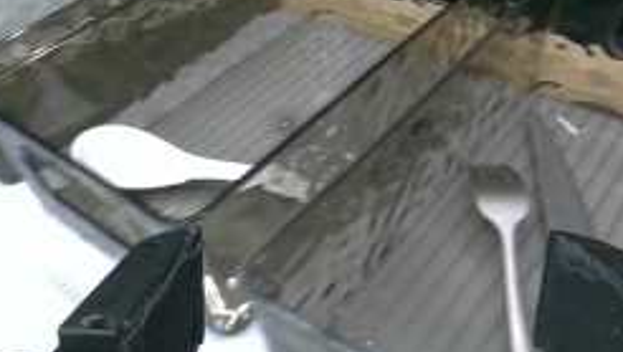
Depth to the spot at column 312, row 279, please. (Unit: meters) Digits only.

0.21

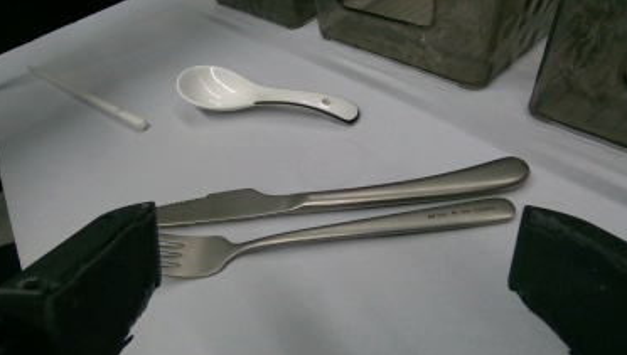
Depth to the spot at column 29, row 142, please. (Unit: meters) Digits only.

0.29

